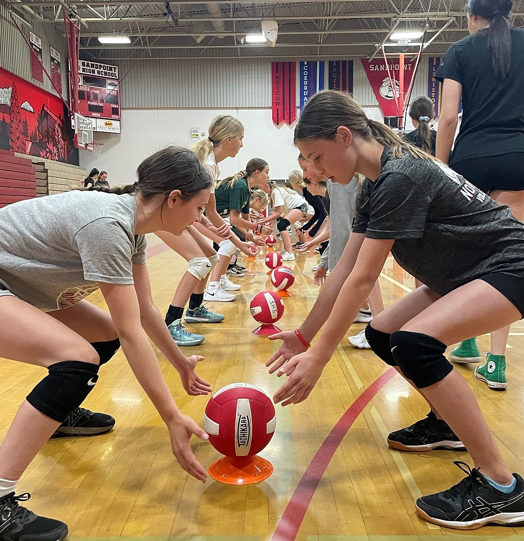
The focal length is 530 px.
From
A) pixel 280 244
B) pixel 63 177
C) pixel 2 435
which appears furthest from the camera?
pixel 63 177

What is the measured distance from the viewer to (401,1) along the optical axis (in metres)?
16.2

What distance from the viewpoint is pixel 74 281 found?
1876 mm

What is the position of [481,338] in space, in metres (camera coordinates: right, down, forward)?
(1.81, 0.56, 4.35)

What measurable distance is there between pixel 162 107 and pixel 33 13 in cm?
544

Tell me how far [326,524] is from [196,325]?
3.18m

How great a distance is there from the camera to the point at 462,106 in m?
3.03

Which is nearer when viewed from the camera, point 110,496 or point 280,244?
point 110,496

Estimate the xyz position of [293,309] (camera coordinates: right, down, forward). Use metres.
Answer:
(0.33, 0.41, 5.59)

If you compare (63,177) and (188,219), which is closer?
(188,219)

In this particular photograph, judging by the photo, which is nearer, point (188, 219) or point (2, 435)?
point (188, 219)

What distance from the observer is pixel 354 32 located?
17862mm

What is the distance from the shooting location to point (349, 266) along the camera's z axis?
225 cm

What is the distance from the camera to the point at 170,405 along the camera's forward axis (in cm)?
166

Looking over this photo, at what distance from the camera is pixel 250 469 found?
2167 millimetres

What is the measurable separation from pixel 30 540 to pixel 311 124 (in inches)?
64.9

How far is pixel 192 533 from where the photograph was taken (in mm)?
1756

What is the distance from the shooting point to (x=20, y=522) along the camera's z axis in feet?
5.52

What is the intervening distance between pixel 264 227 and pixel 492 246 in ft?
21.3

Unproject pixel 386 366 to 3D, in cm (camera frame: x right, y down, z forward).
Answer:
(84, 65, 357)

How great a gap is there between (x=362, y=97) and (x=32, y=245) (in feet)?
65.2

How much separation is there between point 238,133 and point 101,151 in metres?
17.1

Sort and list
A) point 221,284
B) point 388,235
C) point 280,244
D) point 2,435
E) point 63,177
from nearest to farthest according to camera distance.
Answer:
point 388,235 < point 2,435 < point 221,284 < point 280,244 < point 63,177
